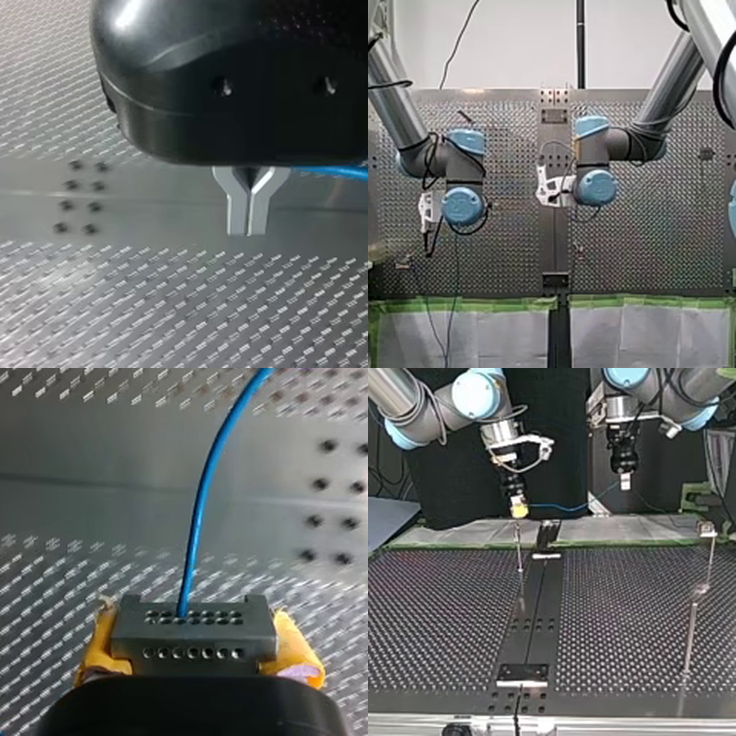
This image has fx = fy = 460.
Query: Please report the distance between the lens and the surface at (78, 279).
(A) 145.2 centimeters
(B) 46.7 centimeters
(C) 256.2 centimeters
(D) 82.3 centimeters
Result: B
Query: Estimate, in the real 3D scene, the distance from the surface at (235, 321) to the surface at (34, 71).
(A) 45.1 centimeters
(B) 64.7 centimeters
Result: A
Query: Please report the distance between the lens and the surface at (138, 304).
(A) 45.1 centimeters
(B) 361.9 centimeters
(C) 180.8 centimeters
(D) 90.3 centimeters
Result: A
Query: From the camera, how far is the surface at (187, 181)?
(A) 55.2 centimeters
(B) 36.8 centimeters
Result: A
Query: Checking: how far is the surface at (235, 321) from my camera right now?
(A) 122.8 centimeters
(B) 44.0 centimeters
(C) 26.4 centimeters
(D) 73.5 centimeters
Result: B
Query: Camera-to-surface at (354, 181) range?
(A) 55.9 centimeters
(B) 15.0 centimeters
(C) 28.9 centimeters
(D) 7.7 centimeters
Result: A
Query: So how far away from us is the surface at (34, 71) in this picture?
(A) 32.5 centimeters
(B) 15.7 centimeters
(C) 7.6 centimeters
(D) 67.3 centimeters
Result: D
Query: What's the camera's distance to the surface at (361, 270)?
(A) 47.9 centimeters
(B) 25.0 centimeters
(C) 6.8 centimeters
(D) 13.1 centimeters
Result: A
